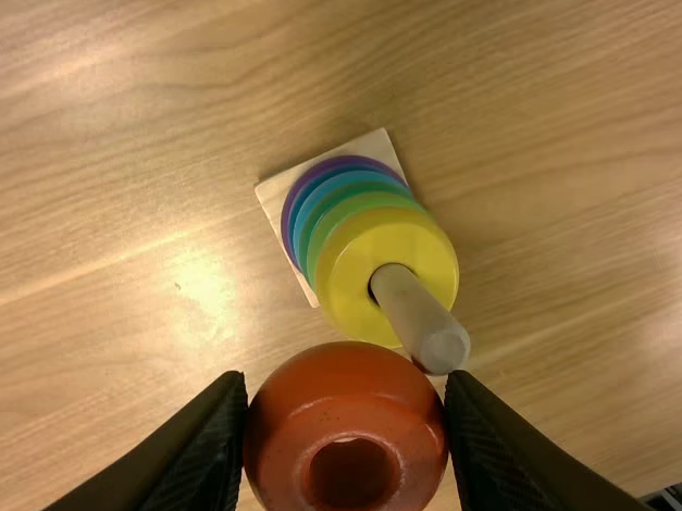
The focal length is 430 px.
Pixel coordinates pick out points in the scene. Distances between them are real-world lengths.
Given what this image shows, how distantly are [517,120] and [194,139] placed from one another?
0.20 meters

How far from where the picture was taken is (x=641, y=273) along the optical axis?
1.013 ft

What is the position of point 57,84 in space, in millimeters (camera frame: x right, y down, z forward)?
(-160, -96, 237)

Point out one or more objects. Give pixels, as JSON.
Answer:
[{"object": "orange ring", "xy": [290, 420]}, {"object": "peg", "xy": [421, 314]}]

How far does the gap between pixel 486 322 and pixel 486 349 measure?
0.02 metres

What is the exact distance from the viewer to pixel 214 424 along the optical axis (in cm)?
7.0

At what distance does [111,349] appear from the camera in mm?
281

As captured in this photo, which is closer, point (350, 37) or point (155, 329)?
point (350, 37)

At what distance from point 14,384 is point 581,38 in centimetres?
42.8

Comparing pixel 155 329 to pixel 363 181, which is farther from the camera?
pixel 155 329

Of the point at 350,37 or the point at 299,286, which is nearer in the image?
the point at 350,37

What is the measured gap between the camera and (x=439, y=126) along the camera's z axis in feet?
0.87

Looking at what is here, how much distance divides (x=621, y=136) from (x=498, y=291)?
131 mm

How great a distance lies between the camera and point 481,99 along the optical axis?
264mm

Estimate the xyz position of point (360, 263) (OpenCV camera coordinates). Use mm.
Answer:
(7, 3, 143)

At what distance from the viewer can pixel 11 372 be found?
0.28 metres

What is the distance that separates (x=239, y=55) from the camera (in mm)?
244

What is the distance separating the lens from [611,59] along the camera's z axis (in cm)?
26.6
